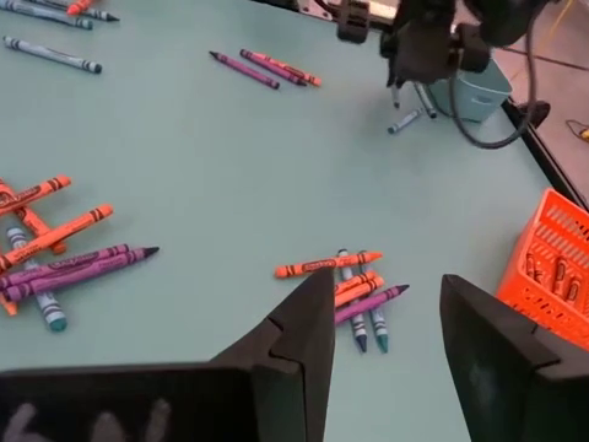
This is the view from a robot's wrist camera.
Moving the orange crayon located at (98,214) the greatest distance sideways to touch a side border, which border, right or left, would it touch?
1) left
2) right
2)
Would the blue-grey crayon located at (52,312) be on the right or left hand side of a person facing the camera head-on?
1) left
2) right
2)
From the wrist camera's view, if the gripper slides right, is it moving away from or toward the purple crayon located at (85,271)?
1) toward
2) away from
2)
